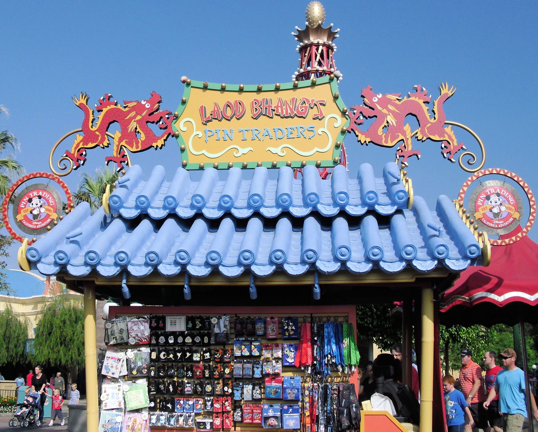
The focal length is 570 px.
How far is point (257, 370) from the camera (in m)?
7.977
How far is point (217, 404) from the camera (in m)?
7.988
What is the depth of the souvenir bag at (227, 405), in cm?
799.2
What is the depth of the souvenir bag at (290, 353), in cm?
799.6
